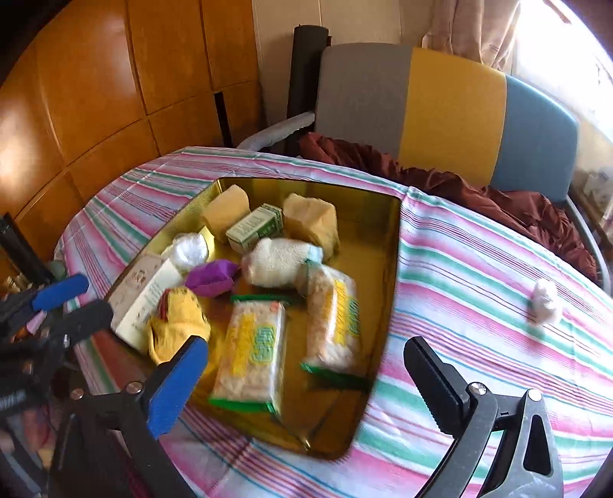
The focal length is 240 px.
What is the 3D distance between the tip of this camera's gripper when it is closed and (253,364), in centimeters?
6.5

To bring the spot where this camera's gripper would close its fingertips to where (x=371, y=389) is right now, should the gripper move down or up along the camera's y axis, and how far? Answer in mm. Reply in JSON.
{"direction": "down", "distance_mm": 40}

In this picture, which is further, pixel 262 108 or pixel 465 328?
pixel 262 108

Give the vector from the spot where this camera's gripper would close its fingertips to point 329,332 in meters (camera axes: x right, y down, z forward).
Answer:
(0.017, 0.011, 0.038)

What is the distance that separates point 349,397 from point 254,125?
55.79 inches

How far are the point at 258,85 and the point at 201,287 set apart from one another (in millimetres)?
1396

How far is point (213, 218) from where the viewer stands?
0.259m

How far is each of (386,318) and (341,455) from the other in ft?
0.350

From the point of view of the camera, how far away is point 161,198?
1.397 feet

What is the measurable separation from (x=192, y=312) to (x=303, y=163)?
376mm

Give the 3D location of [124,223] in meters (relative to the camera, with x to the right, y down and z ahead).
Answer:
(-0.380, -0.094, 0.382)

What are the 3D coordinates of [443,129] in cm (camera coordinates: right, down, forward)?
(48.8, -48.9, 61.6)

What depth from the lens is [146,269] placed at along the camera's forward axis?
0.670 ft

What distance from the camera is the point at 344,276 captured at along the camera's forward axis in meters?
0.210

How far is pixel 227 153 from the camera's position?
543 millimetres

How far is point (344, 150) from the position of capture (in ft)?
1.674

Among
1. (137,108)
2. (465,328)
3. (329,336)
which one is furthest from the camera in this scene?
(137,108)

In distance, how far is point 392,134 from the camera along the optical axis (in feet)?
2.403

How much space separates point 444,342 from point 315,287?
5.39 inches

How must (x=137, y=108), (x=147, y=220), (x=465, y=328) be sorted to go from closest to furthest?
(x=465, y=328) < (x=147, y=220) < (x=137, y=108)

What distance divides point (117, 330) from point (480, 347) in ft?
1.154

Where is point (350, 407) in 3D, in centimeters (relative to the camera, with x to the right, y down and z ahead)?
(3.7, 11.3, 16.5)

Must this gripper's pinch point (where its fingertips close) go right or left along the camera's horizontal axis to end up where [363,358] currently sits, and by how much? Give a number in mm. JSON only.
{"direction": "right", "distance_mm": 47}

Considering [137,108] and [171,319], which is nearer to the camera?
[171,319]

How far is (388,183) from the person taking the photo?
0.375 m

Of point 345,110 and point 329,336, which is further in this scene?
point 345,110

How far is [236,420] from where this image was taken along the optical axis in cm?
15.1
